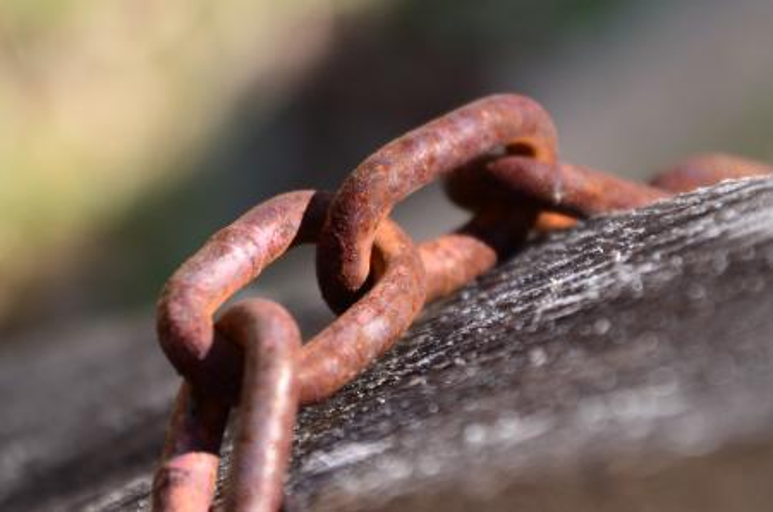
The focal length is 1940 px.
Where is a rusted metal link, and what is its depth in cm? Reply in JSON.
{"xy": [249, 263], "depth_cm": 26.9}
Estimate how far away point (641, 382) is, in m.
0.221
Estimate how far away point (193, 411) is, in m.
0.257
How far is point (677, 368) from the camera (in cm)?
22.1
